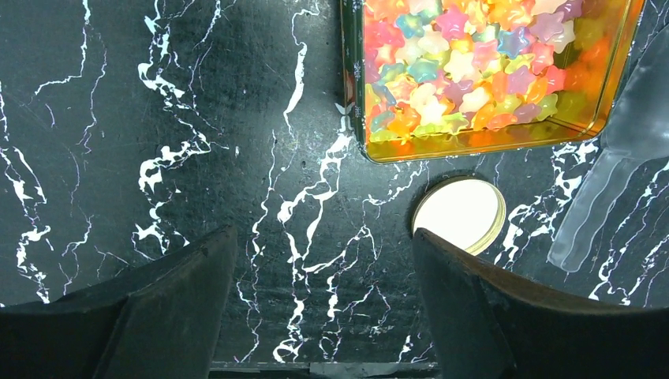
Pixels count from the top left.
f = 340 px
Given the round white lid seen at (460, 215) and the black marbled table seen at (119, 158), return the one closer to the camera.
A: the black marbled table
B: the round white lid
A: the black marbled table
Which is more close to camera, the spot at (313, 337) or the square tin seen at (489, 144)?
A: the spot at (313, 337)
B: the square tin seen at (489, 144)
B: the square tin seen at (489, 144)
How far back from the lens is the glossy candies seen at (473, 64)?
A: 14.3 centimeters
B: 23.5 centimeters
C: 38.7 centimeters
D: 63.7 centimeters
B: 23.5 centimeters
Is it the case that the spot at (408, 57) lies farther from the camera than the spot at (267, 284)?
A: No
B: Yes
A: No
i need the depth for the spot at (367, 88)
A: 22.5 centimeters
B: 52.0 centimeters
C: 34.2 centimeters
A: 22.5 centimeters
Give the depth of the spot at (640, 79) relative to the camera.
A: 97.1 centimeters
B: 27.0 centimeters
C: 184.0 centimeters
D: 51.2 centimeters
B: 27.0 centimeters
